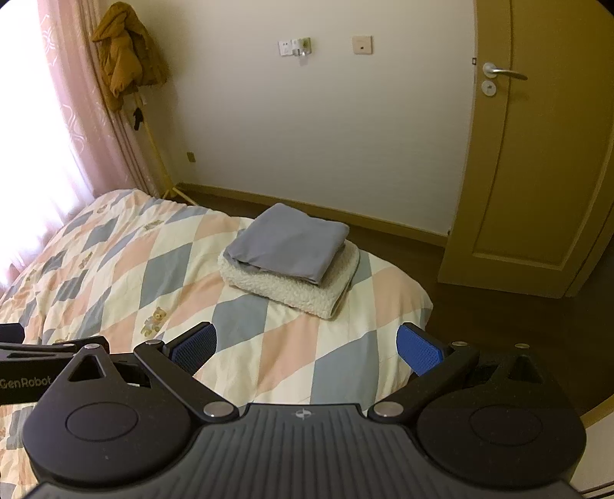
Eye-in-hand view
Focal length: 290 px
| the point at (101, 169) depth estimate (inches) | 62 |
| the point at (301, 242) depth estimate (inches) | 24 |
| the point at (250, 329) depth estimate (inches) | 23 |
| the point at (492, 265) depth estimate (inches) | 45 |
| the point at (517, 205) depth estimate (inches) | 35 |
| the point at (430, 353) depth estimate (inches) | 4 |
